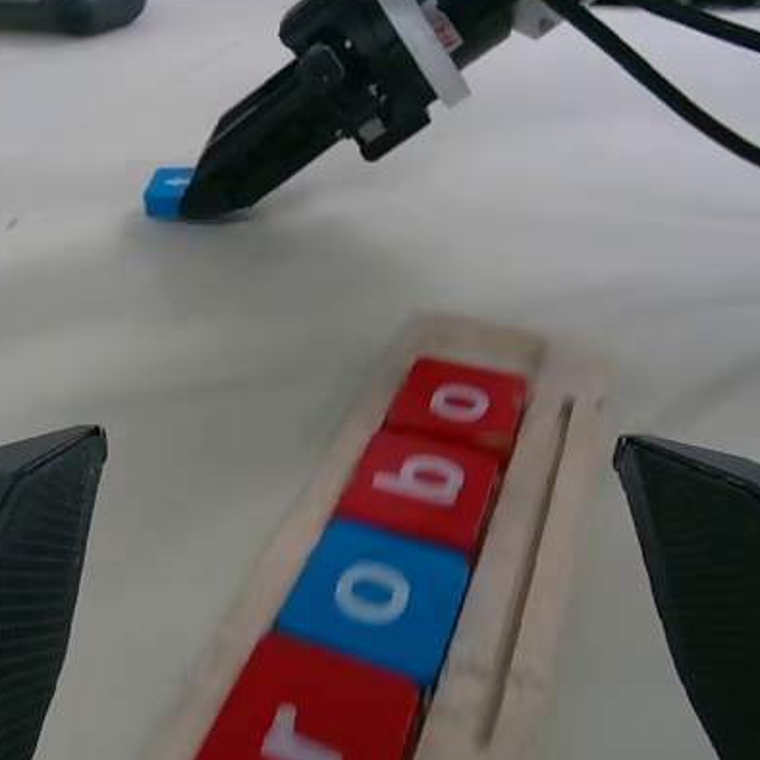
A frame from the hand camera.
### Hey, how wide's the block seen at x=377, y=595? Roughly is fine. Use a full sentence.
The breadth of the block seen at x=377, y=595 is about 3 centimetres.

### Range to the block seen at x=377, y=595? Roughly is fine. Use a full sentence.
The block seen at x=377, y=595 appears at a camera distance of 14 centimetres.

